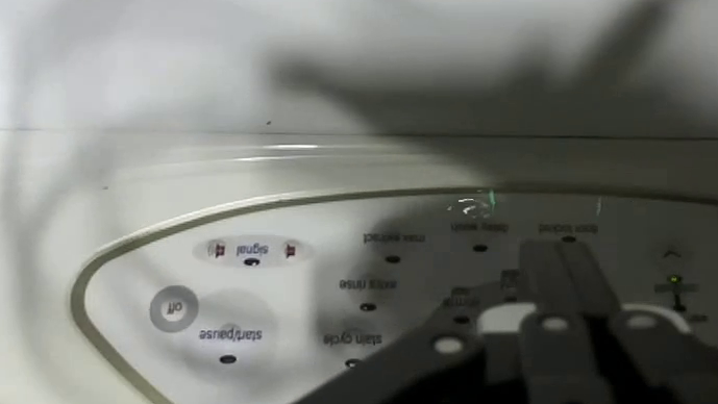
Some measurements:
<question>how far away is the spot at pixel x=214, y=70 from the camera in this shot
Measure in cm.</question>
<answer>roughly 31.2 cm</answer>
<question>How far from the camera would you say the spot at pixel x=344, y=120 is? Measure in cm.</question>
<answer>roughly 32.6 cm</answer>
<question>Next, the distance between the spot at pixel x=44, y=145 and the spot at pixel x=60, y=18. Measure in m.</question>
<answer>roughly 0.058 m</answer>
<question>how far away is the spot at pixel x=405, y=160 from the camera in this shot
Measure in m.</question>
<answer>roughly 0.327 m</answer>
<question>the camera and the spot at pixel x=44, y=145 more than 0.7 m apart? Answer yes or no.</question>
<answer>no</answer>
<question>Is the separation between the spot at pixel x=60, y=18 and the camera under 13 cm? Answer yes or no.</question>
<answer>no</answer>
